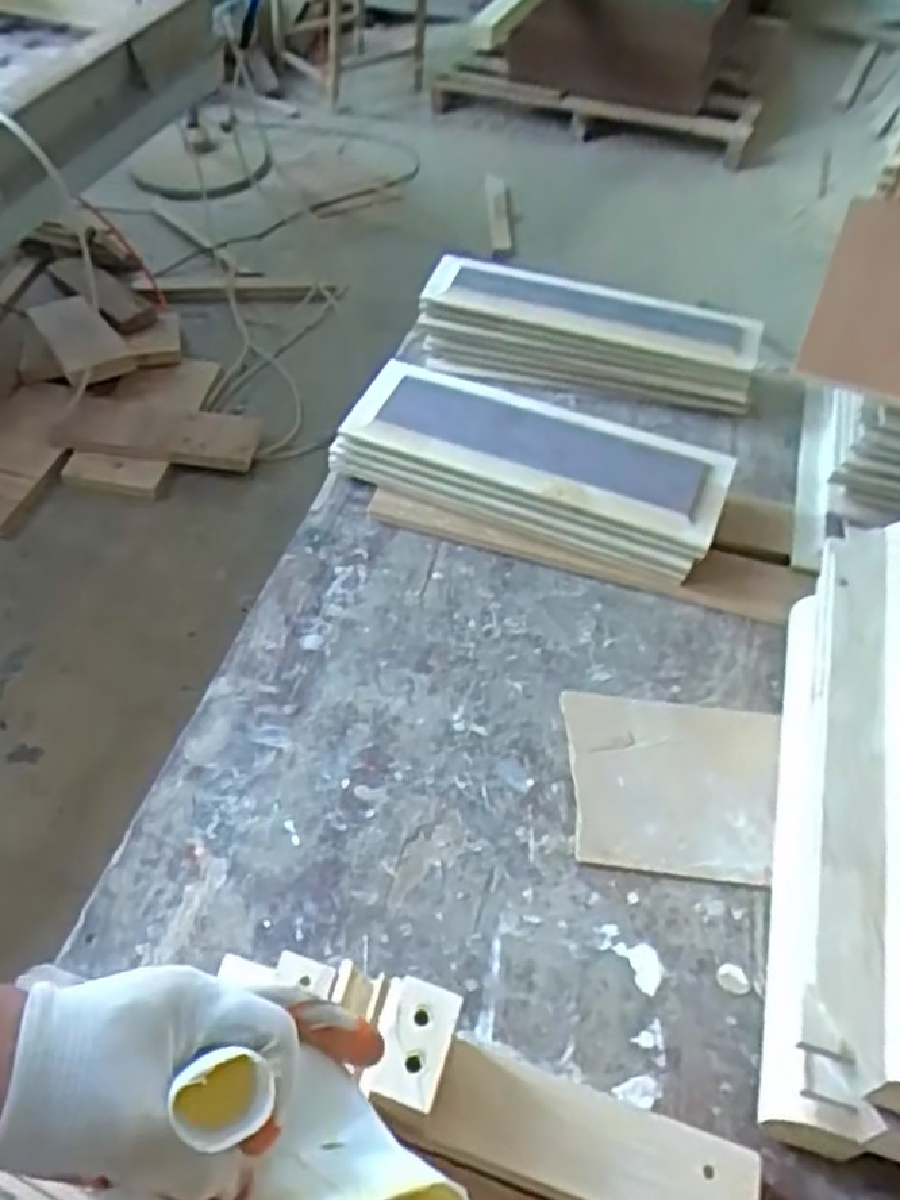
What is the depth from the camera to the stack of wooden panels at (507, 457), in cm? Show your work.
Edge pixels: (352, 407), (716, 525)
True size parallel to the image plane ~ 37.8 cm
Size in pixels = sqrt((716 - 352)**2 + (525 - 407)**2) = 383 px
Focal length ~ 950 px
Depth = focal length * true size / size in pixels = 950 * 37.8 / 383 = 93.8 cm
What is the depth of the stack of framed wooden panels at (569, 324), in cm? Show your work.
Edge pixels: (420, 305), (753, 371)
True size parallel to the image plane ~ 36.6 cm
Size in pixels = sqrt((753 - 420)**2 + (371 - 305)**2) = 339 px
Depth = focal length * true size / size in pixels = 950 * 36.6 / 339 = 102.6 cm
